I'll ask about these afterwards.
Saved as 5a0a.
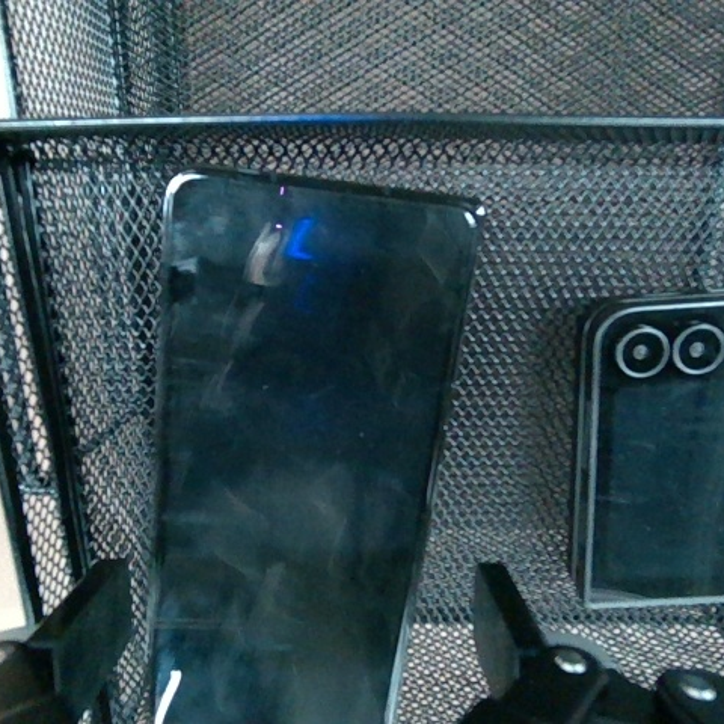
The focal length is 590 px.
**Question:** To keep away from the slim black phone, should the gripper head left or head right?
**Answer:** left

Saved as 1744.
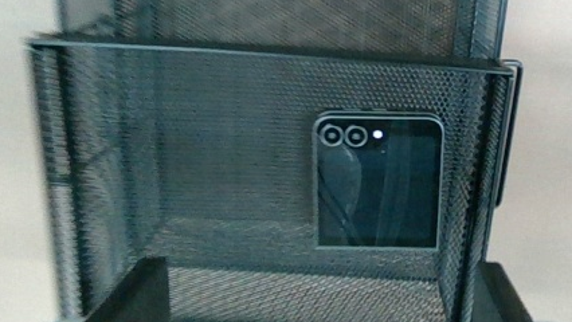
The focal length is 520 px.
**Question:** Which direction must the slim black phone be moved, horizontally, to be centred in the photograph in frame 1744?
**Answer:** left

